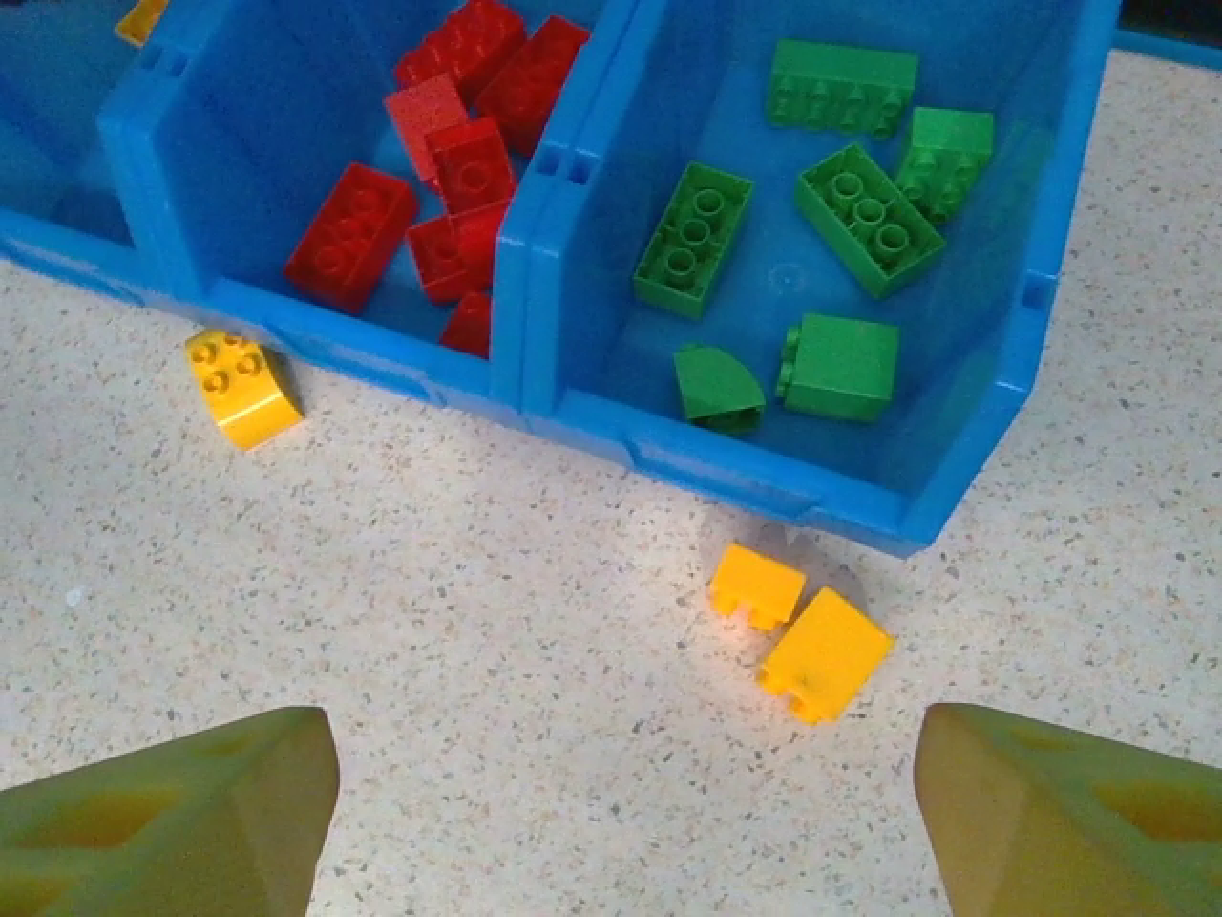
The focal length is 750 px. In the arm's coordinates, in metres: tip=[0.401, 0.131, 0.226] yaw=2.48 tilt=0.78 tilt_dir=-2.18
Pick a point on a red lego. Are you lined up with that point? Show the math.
Red lego: at (346, 249)
Going straight down, the gripper lands at: (653, 721)
Offset right in the image ≈ -0.134 m
Offset up in the image ≈ 0.205 m
Image right, in the arm's axes = (cos(yaw), sin(yaw)) = (cos(2.48), sin(2.48)) = (-0.789, 0.614)
Image up, in the arm's axes = (-sin(yaw), cos(yaw)) = (-0.614, -0.789)
Move = offset right × image right + offset up × image up = -0.134 × (-0.789, 0.614) + 0.205 × (-0.614, -0.789) = (-0.020, -0.244) m
New position = tip + move = (0.401, 0.131) + (-0.020, -0.244) = (0.381, -0.113) m
Distance to move = √((-0.020)² + (-0.244)²) = 0.245 m
Lined up (within 0.02 m)? 0.245 ≥ 0.02, so no
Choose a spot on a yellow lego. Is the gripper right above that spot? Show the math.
Yellow lego: at (249, 402)
Going straight down, the gripper lands at: (653, 721)
Offset right in the image ≈ -0.174 m
Offset up in the image ≈ 0.134 m
Image right, in the arm's axes = (cos(yaw), sin(yaw)) = (cos(2.48), sin(2.48)) = (-0.789, 0.614)
Image up, in the arm's axes = (-sin(yaw), cos(yaw)) = (-0.614, -0.789)
Move = offset right × image right + offset up × image up = -0.174 × (-0.789, 0.614) + 0.134 × (-0.614, -0.789) = (0.055, -0.213) m
New position = tip + move = (0.401, 0.131) + (0.055, -0.213) = (0.456, -0.082) m
Distance to move = √(0.055² + (-0.213)²) = 0.220 m
Lined up (within 0.02 m)? 0.220 ≥ 0.02, so no
